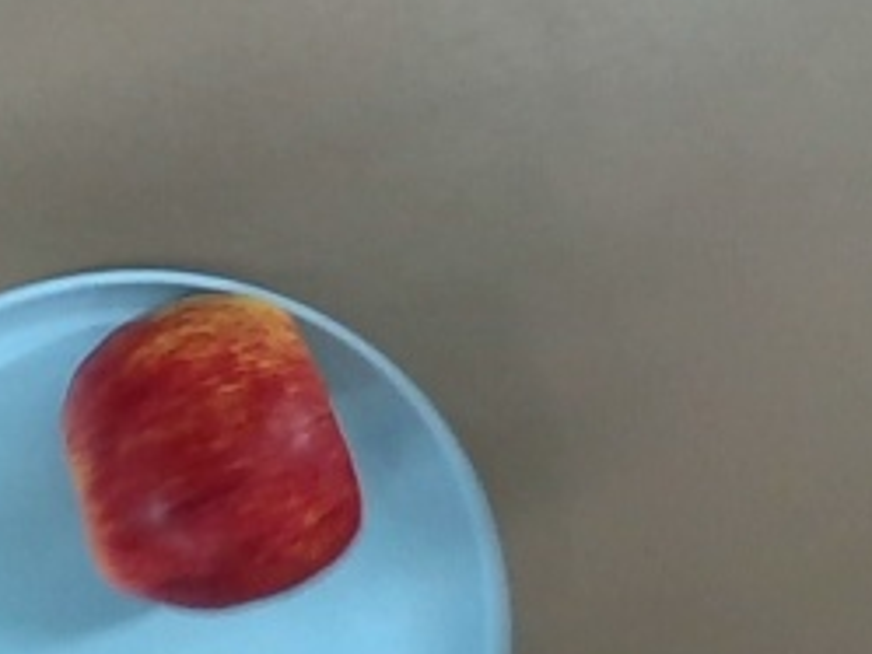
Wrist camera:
Query: If this photo were mirrored side-to-side, on which side of centre would the apple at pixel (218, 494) be: right or left?
A: right
B: left
Result: A
Query: Which way should the apple slide to reach the farther side edge of the photo, left or right?
A: left
B: right
Result: B
